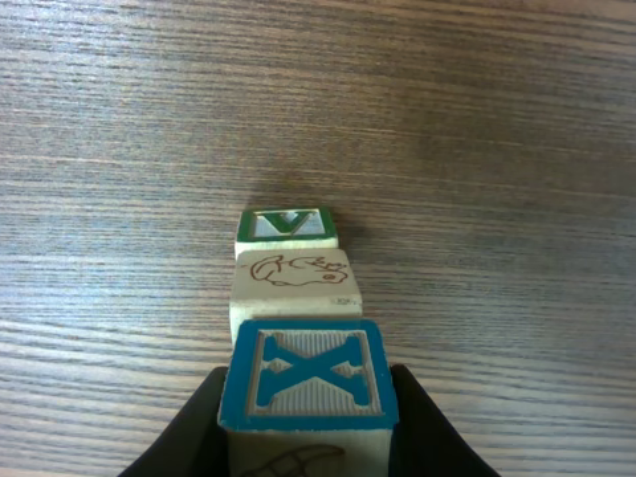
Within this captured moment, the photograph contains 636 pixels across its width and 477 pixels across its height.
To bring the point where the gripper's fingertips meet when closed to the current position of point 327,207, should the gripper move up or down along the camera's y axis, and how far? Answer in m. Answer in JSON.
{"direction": "up", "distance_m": 0.045}

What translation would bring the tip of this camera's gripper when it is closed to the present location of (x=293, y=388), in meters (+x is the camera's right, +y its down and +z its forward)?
(-0.002, -0.007, -0.019)

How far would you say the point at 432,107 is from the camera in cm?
14.3

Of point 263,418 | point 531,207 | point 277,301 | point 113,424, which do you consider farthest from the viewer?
point 113,424

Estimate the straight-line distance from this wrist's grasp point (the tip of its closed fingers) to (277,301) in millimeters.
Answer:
21

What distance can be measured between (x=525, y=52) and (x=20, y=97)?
160 millimetres

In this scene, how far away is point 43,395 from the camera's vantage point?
174 mm

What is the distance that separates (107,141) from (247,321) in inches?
3.38

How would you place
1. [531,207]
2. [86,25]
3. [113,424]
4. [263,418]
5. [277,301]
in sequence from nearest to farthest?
[263,418]
[277,301]
[86,25]
[531,207]
[113,424]

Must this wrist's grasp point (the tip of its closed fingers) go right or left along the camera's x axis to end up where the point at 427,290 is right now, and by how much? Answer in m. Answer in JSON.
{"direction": "right", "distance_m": 0.045}

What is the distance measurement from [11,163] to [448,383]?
0.188 m

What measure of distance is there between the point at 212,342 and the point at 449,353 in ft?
0.325

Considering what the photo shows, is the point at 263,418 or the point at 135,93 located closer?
the point at 263,418

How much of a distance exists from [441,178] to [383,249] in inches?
1.31

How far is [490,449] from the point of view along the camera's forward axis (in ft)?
0.684

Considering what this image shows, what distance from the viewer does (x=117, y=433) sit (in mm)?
185

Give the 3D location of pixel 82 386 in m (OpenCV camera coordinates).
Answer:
(-0.096, 0.061, 0.174)

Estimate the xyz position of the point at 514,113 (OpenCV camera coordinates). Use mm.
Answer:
(67, -42, 146)

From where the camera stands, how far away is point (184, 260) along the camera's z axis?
0.156 meters

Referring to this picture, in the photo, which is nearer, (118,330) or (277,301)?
(277,301)

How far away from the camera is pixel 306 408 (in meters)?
0.073

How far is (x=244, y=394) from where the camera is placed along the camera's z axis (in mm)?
75

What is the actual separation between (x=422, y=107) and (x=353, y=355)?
0.304 ft

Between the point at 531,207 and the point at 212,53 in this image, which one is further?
the point at 531,207

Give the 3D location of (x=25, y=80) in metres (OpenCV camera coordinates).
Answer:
(-0.089, -0.048, 0.129)

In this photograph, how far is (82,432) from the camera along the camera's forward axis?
0.183 meters

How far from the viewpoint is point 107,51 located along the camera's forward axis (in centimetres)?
12.8
